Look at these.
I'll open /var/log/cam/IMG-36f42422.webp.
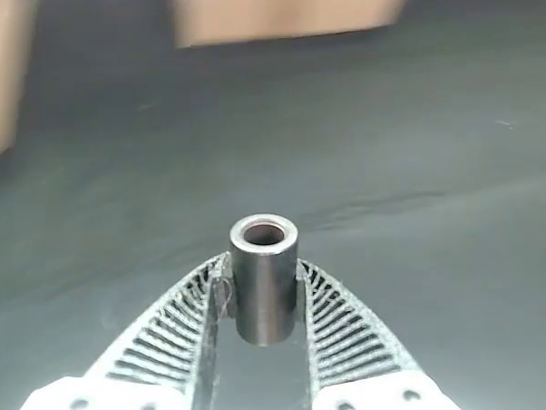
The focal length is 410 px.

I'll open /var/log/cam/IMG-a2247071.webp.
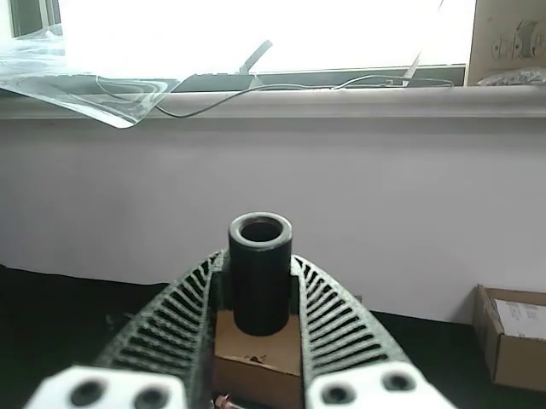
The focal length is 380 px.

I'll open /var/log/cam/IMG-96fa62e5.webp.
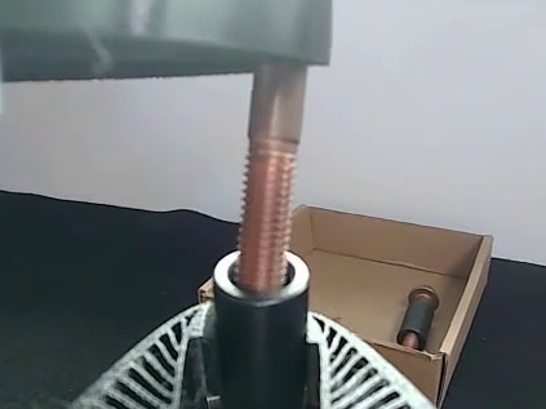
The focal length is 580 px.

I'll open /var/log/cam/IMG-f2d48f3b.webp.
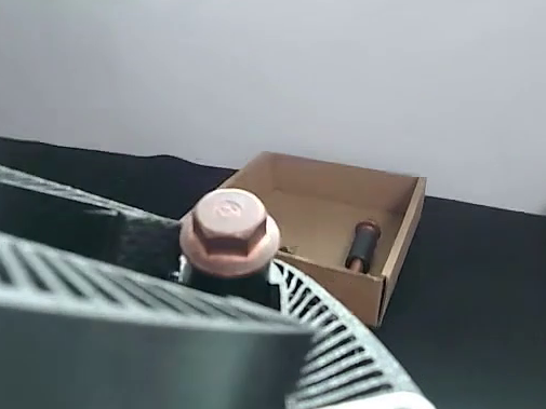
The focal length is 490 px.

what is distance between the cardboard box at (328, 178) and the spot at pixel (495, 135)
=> Estimated: 14.7 cm.
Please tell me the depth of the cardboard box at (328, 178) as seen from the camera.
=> The cardboard box at (328, 178) sits about 45.5 cm away.
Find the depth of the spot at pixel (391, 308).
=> It's about 33.6 cm away.
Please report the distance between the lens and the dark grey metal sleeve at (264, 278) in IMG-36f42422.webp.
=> Maybe 11.8 cm.
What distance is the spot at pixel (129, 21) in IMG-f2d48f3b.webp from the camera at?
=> Roughly 49.7 cm from the viewpoint.
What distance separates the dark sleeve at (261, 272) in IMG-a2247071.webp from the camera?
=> 11.9 cm.
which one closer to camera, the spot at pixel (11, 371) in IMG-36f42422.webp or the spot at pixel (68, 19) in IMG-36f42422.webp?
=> The spot at pixel (11, 371) in IMG-36f42422.webp is in front.
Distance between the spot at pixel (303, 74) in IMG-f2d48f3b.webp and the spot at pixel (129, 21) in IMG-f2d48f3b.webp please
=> The distance is about 19.3 cm.
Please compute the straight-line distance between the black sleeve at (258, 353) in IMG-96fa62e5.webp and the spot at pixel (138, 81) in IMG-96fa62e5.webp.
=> The distance is about 45.9 cm.
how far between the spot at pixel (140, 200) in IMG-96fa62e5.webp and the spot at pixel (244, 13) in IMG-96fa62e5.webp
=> About 53.1 cm.
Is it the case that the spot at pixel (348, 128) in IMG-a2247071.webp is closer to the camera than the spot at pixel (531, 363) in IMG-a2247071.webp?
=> No
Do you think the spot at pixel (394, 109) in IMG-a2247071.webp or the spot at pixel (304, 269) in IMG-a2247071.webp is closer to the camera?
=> That's the spot at pixel (304, 269) in IMG-a2247071.webp.
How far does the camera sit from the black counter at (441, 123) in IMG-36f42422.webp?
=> I'd say 34.5 cm.
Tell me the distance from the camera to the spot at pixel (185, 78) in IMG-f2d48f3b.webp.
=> The spot at pixel (185, 78) in IMG-f2d48f3b.webp sits about 50.5 cm away.
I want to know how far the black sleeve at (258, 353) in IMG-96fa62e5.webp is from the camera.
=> 11.4 cm or so.
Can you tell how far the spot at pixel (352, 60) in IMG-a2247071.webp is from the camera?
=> 60.8 cm from the camera.
